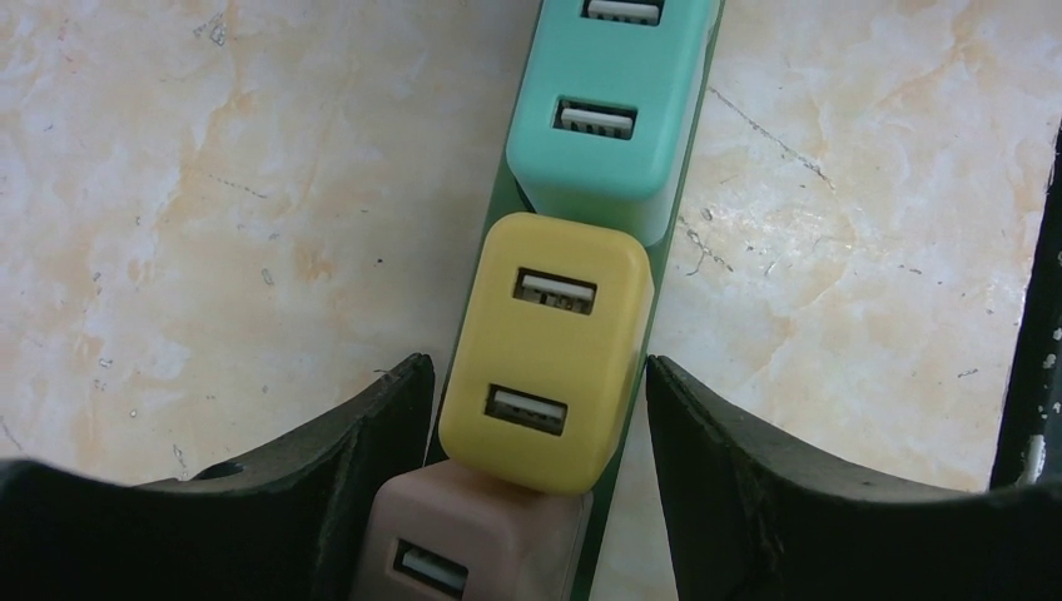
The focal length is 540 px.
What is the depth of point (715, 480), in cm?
9.3
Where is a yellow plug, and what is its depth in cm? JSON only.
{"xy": [544, 372], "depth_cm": 8.1}
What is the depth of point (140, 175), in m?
0.177
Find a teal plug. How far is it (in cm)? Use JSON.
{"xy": [614, 75], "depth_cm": 8.1}
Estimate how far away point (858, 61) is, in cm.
16.5
